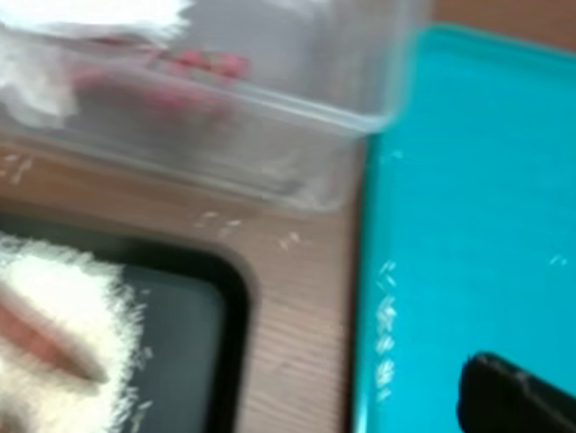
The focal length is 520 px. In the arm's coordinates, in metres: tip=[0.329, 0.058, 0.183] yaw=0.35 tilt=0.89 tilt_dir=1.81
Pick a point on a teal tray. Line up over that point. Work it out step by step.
Teal tray: pixel (544, 218)
Where the gripper would land: (162, 404)
Gap right in the picture ≈ 0.238 m
Gap up in the picture ≈ 0.113 m
Picture right, in the arm's axes = (cos(yaw), sin(yaw)) = (cos(0.35), sin(0.35)) = (0.939, 0.343)
Picture up, in the arm's axes = (-sin(yaw), cos(yaw)) = (-0.343, 0.939)
Move = gap right × picture right + gap up × picture up = 0.238 × (0.939, 0.343) + 0.113 × (-0.343, 0.939) = (0.185, 0.188) m
Target = tip + move = (0.329, 0.058) + (0.185, 0.188) = (0.514, 0.246) m
Length of the move = √(0.185² + 0.188²) = 0.264 m
Already lined up (within 0.02 m)? 0.264 ≥ 0.02, so no
